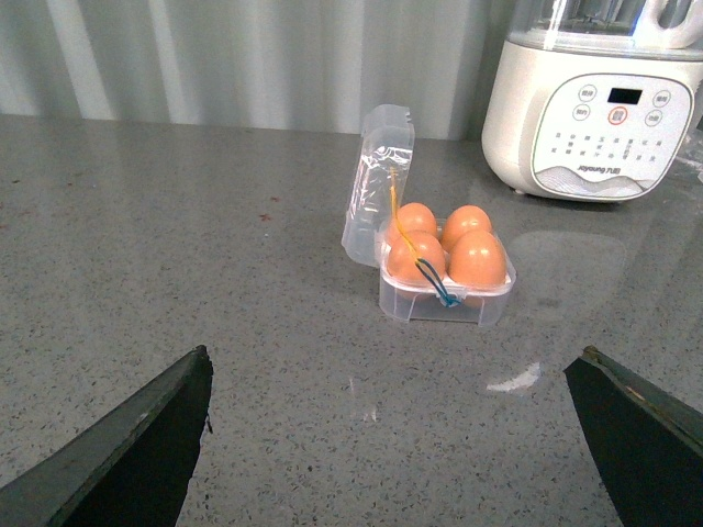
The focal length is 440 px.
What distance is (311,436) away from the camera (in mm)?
239

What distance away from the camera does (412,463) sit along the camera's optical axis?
228 millimetres

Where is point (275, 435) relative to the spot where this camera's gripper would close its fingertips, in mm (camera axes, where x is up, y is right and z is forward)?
(-69, -50, 137)

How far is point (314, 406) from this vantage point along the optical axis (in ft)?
0.840

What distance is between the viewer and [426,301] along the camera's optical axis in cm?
31.4

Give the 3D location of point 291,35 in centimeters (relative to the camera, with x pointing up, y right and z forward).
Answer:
(36.3, -9.1, 67.4)

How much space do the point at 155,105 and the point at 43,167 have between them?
24.1cm

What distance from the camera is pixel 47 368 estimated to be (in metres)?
0.270

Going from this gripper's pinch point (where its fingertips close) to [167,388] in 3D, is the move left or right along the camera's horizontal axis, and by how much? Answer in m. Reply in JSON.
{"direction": "left", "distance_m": 0.043}

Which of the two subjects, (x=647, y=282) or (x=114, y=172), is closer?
(x=647, y=282)

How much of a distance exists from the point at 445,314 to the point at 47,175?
51.2 cm

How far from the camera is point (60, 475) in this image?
6.2 cm

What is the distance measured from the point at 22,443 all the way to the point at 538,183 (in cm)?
50.7

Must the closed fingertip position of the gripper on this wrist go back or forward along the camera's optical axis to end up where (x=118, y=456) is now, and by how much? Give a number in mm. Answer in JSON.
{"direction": "back", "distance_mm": 36}

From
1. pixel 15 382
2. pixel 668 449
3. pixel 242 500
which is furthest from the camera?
pixel 15 382

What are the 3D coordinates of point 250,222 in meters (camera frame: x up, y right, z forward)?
(0.049, -0.102, 0.451)

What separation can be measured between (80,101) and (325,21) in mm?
435

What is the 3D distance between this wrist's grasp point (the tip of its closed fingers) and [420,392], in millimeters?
179

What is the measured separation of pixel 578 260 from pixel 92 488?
442 mm

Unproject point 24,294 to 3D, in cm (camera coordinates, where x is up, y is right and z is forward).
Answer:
(-1.9, -24.9, 33.2)

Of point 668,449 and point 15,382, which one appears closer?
point 668,449

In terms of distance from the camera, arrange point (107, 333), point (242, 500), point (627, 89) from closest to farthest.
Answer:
1. point (242, 500)
2. point (107, 333)
3. point (627, 89)

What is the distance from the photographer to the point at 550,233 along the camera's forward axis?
0.467m

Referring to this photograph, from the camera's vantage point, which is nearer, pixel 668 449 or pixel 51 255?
pixel 668 449

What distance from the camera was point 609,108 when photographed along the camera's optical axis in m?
0.447

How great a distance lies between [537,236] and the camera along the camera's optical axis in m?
0.458

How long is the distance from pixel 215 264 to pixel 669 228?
49.1 centimetres
